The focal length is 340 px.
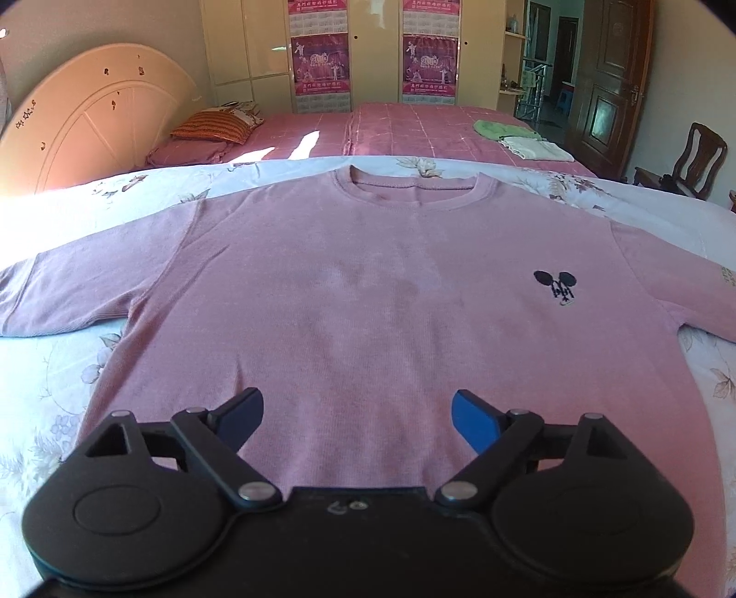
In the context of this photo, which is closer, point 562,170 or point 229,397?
point 229,397

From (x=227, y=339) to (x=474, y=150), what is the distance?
46.82 inches

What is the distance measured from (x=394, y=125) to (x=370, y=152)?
1.274ft

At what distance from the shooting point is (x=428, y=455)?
0.573 ft

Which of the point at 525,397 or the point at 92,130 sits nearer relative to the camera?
the point at 525,397

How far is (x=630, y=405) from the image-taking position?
0.180 meters

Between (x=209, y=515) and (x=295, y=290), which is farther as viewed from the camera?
(x=295, y=290)

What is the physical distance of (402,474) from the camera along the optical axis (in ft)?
0.551

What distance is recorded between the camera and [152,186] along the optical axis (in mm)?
424

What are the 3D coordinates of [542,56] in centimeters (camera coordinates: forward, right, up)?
(356.6, 276.2, 389.7)

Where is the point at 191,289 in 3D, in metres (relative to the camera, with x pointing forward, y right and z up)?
(0.269, -0.145, 0.020)

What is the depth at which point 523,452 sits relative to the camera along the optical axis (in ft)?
0.243

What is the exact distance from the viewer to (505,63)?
6.479ft

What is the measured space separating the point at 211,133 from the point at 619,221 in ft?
5.258

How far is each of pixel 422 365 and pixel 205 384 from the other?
0.143 metres

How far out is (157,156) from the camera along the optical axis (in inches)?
48.88

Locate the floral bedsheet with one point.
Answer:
(50,368)

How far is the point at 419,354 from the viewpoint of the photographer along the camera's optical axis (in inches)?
8.71
